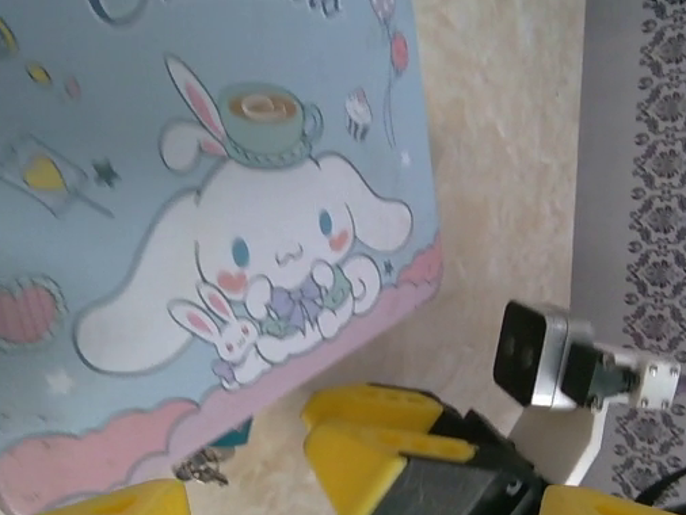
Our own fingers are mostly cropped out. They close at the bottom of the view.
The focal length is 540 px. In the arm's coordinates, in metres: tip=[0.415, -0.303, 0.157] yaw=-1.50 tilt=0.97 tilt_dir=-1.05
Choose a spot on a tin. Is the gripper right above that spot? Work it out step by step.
Tin: at (140, 189)
Where the gripper would land: (162, 437)
Error right in the picture ≈ -0.006 m
Error up in the picture ≈ 0.061 m
Picture right, in the arm's axes = (cos(yaw), sin(yaw)) = (cos(-1.50), sin(-1.50)) = (0.071, -0.997)
Picture up, in the arm's axes = (-sin(yaw), cos(yaw)) = (0.997, 0.071)
Move = error right × picture right + error up × picture up = -0.006 × (0.071, -0.997) + 0.061 × (0.997, 0.071) = (0.060, 0.010) m
Goal = tip + move = (0.415, -0.303) + (0.060, 0.010) = (0.475, -0.293) m
Length of the move = √(0.060² + 0.010²) = 0.061 m
Lined up (within 0.02 m)? 0.061 ≥ 0.02, so no
